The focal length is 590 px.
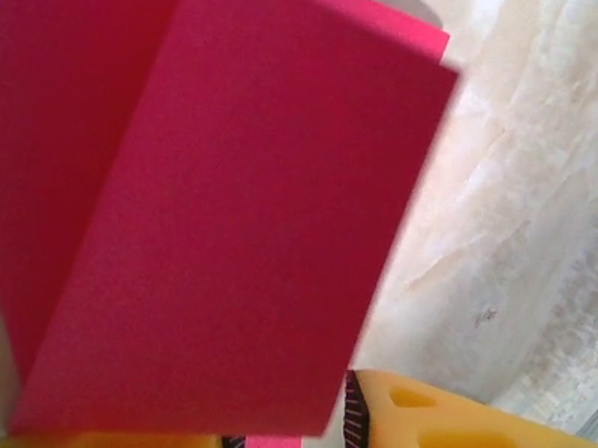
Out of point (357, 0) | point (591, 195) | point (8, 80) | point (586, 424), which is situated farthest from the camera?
point (586, 424)

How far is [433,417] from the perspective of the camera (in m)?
0.075

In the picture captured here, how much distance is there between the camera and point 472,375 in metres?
0.195

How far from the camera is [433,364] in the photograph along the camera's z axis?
0.163m

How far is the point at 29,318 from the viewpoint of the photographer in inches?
2.46

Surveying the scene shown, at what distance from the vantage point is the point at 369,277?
6.5cm

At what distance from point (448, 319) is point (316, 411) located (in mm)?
94

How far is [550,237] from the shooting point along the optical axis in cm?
18.9

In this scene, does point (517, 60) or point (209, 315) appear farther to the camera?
point (517, 60)

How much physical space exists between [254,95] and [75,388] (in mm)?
38

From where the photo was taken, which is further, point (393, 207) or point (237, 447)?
point (237, 447)

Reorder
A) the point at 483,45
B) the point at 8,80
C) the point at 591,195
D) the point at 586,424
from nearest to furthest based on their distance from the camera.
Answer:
the point at 8,80 → the point at 483,45 → the point at 591,195 → the point at 586,424

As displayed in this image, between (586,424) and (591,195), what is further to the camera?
(586,424)

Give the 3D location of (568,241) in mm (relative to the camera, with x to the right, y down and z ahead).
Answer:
(94, 6, 207)

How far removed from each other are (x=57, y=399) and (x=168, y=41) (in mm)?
41

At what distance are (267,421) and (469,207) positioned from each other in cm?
8.0

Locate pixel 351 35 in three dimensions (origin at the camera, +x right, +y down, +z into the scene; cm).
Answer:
(0.5, -1.8, 5.5)

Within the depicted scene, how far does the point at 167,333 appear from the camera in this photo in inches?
2.53

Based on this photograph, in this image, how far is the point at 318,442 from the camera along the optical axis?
132 millimetres

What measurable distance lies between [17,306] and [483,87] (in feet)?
0.293

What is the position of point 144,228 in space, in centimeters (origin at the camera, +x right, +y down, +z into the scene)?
(-1.6, 0.0, 6.1)

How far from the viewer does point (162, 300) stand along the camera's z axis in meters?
0.063
